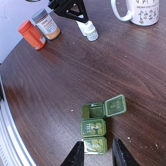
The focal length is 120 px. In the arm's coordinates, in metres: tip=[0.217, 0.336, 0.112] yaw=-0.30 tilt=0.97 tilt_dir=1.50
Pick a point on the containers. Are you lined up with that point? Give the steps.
Containers: pixel (96, 126)
Spot straight below the gripper: (116, 143)
Offset right in the image ≈ -0.027 m
Offset up in the image ≈ 0.029 m
Image right, in the arm's axes = (cos(yaw), sin(yaw)) = (cos(-0.30), sin(-0.30)) = (0.955, -0.296)
Image up, in the arm's axes = (-sin(yaw), cos(yaw)) = (0.296, 0.955)
Move = offset right × image right + offset up × image up = -0.027 × (0.955, -0.296) + 0.029 × (0.296, 0.955) = (-0.017, 0.036) m
New position = tip + move = (0.217, 0.336) + (-0.017, 0.036) = (0.200, 0.372) m
Length of the move = √((-0.017)² + 0.036²) = 0.040 m
Lined up (within 0.02 m)? 0.040 ≥ 0.02, so no
